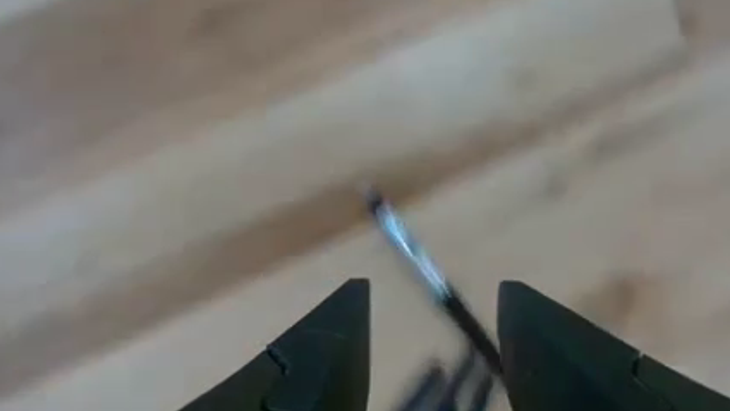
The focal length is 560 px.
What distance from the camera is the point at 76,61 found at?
141 mm

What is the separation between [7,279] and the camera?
5.79 inches

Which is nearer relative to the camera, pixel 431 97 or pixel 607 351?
pixel 607 351

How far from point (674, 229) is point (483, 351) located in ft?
0.259

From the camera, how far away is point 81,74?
5.56 inches

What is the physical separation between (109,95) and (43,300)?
0.058 m

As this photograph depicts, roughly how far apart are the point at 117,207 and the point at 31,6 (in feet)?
0.172

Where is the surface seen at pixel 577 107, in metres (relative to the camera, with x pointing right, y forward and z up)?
(0.066, 0.172, 0.031)

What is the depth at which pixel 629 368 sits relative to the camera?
0.068m

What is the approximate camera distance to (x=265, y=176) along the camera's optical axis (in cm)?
15.6

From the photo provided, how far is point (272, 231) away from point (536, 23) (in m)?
0.099

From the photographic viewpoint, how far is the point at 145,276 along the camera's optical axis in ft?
0.507

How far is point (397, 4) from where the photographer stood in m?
0.154

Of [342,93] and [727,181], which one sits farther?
[727,181]

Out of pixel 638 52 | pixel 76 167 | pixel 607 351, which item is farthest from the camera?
pixel 638 52

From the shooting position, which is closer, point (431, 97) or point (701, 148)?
point (431, 97)

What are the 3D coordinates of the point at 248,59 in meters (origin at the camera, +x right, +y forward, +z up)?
(-0.031, 0.149, 0.039)

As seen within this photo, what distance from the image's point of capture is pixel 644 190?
18.3 cm

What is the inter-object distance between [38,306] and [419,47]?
12.6 cm

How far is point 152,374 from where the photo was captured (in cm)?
16.0

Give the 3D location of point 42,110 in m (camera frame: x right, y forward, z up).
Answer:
(-0.081, 0.141, 0.024)

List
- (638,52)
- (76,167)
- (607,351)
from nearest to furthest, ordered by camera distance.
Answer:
(607,351)
(76,167)
(638,52)

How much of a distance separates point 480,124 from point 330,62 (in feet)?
0.158
